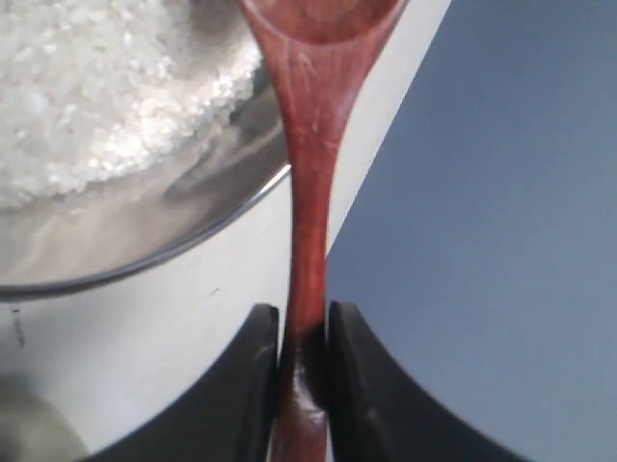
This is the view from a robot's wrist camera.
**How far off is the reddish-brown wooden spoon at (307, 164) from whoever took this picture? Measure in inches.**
The estimated depth of the reddish-brown wooden spoon at (307, 164) from the camera is 3.6 inches.

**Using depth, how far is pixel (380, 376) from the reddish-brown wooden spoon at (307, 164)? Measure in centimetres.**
The segment joining pixel (380, 376) and the reddish-brown wooden spoon at (307, 164) has a length of 4.1 centimetres.

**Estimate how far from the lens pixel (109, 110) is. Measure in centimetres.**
Pixel (109, 110) sits 10.8 centimetres from the camera.

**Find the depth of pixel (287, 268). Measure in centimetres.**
The range from the camera to pixel (287, 268) is 41.3 centimetres.

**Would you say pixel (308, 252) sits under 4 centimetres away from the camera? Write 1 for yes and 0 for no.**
0

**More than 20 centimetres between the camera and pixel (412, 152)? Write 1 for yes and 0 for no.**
1

